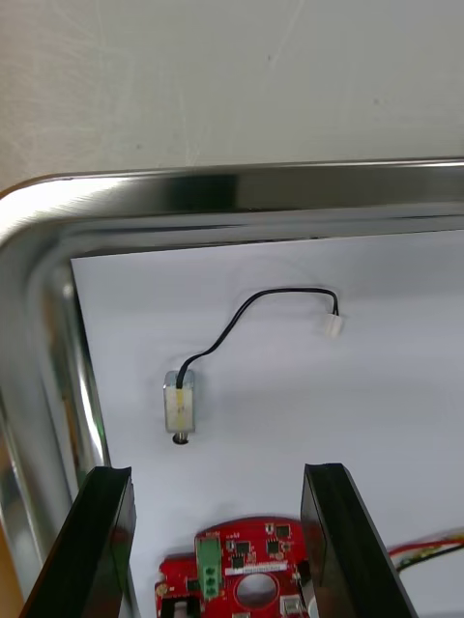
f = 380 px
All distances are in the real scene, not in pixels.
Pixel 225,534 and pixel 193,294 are 11.0 centimeters apart.
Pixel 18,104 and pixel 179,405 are 11.1 centimeters apart.
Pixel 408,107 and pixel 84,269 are 12.0 centimeters apart.
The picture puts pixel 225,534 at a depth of 16.6 centimeters.
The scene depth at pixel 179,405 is 13.6 centimeters.
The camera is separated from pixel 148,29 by 11.3 centimeters.
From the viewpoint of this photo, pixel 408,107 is 12.3 centimeters away.
